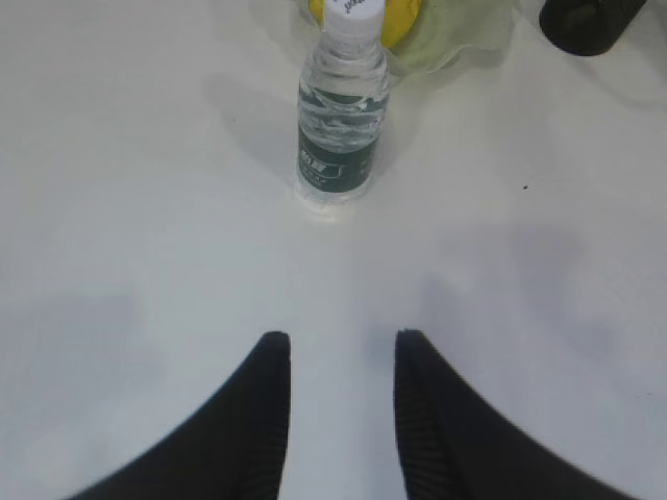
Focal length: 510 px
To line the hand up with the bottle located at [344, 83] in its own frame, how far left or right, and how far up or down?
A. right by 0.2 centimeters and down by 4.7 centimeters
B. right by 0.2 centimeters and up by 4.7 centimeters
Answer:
B.
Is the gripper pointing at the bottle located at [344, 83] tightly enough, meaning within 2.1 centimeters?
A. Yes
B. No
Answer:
B.
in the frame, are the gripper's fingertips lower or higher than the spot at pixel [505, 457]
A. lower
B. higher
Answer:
B.
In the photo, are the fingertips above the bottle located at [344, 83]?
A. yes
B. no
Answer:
B.
